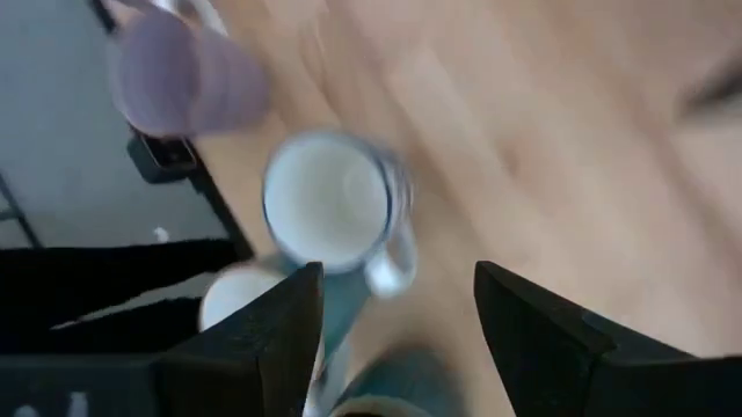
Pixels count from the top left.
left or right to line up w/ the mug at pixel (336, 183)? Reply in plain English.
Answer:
Relative to the end effector, the mug at pixel (336, 183) falls on the left.
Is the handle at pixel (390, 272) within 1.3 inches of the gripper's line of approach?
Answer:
no
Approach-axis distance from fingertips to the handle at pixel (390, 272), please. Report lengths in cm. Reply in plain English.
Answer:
Moving straight along its axis, the tool tip reaches the level of the handle at pixel (390, 272) after 9.9 centimeters.
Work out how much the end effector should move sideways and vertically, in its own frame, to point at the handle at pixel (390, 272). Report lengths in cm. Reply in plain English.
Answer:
Aligning the claw with the handle at pixel (390, 272) in the tool frame takes 0.2 centimeters right and 5.6 centimeters down.
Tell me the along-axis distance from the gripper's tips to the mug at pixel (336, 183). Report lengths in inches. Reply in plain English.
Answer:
Counting only the direction the gripper points, the mug at pixel (336, 183) is ahead of the jaw tips by 4.4 inches.
